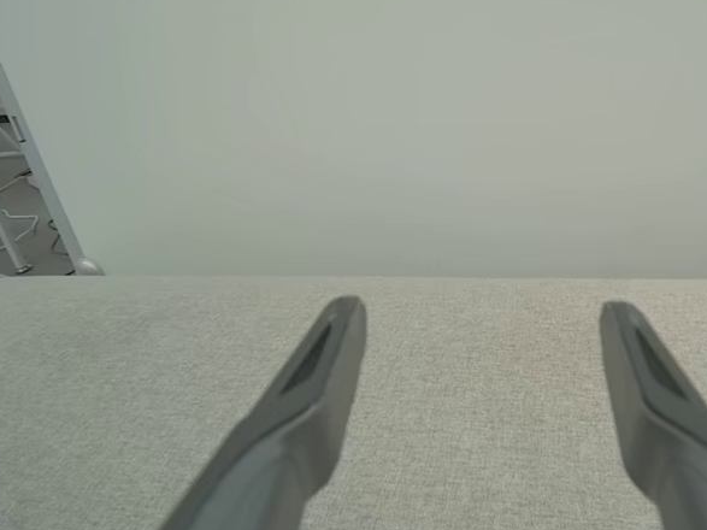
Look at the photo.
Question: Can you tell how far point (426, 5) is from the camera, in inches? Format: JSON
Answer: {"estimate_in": 22.4}

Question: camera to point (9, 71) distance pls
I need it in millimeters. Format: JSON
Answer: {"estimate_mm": 807}

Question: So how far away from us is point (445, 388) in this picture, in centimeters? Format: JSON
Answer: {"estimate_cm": 34.4}

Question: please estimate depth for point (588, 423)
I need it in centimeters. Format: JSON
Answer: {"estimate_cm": 29.7}

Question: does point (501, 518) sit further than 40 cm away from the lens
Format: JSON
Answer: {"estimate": false}

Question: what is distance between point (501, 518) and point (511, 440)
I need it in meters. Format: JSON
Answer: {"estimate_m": 0.048}

